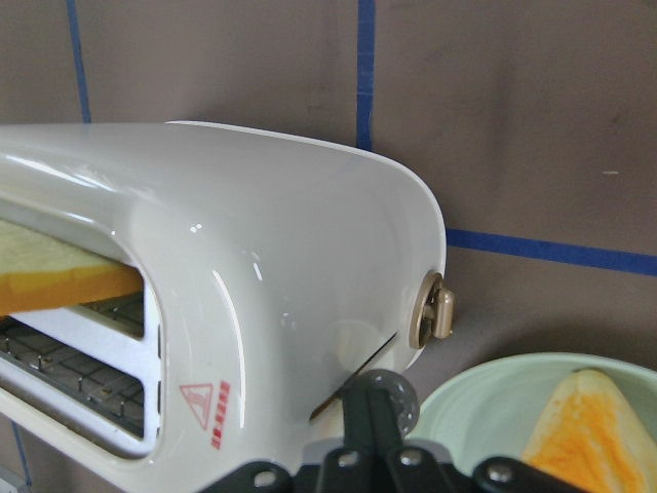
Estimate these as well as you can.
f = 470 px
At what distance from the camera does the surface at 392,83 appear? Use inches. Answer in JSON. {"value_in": 10.2}
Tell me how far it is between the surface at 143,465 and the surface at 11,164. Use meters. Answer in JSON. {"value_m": 0.121}
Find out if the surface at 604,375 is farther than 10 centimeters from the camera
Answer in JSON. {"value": true}
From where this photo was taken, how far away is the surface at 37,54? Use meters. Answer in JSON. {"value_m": 0.390}
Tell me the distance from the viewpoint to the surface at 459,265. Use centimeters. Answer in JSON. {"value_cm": 27.1}
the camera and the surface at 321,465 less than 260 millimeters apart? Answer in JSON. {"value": true}
